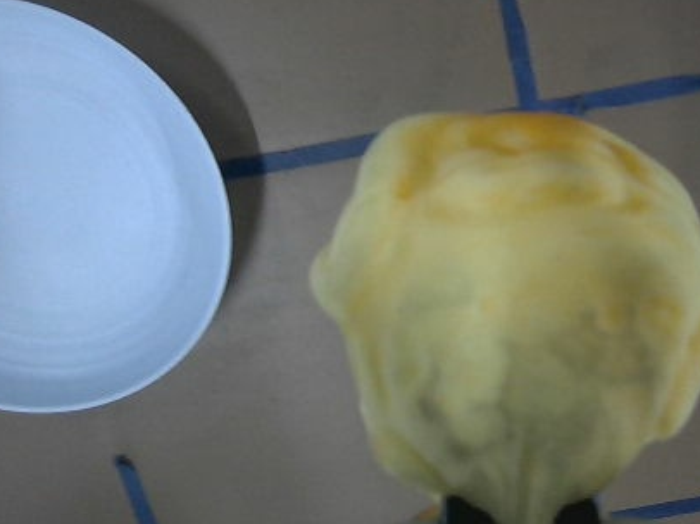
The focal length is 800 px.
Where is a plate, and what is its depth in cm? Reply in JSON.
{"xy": [64, 230], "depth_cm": 39.4}
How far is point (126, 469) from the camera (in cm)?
43.8
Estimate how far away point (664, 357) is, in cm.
14.8
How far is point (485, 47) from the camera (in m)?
0.37
